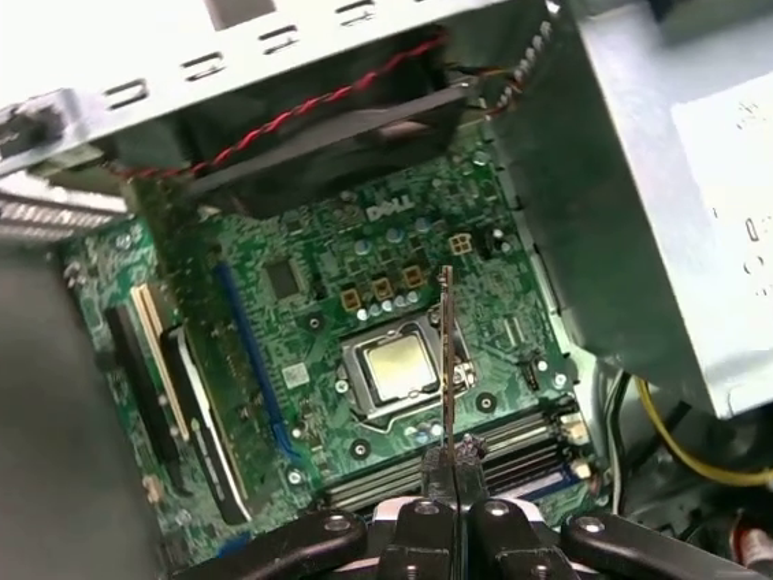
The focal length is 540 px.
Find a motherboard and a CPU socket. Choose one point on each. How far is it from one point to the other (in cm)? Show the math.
Motherboard: pixel (268, 348), depth ≈ 30.3 cm
CPU socket: pixel (393, 360), depth ≈ 29.8 cm
Gap in the image plane ≈ 7.0 cm
Depth gap = 30.3 - 29.8 = 0.5 cm
Distance = √(gap in the image plane² + depth gap²) = √(7.0² + 0.5²) = 7.0 cm
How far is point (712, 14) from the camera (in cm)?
16.4
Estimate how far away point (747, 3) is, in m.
0.165
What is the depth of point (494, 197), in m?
0.306
